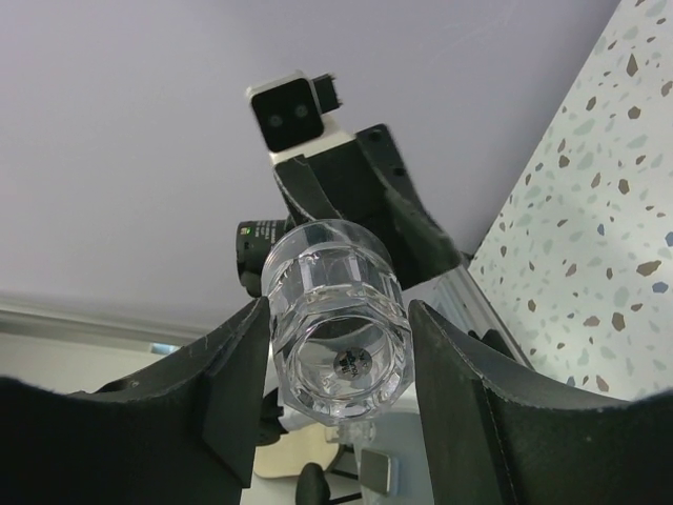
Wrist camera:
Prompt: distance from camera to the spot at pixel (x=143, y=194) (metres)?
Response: Looks like 0.644 m.

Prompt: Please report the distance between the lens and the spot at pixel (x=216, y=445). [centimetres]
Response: Estimated at 8.4 cm.

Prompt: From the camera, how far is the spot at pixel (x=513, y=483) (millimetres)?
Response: The camera is 63 mm from the spot at pixel (x=513, y=483).

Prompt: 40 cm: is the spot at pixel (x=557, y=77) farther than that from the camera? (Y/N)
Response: Y

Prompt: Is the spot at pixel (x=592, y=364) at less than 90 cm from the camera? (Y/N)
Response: Y

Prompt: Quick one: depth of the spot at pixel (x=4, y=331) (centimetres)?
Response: Roughly 269.5 cm.

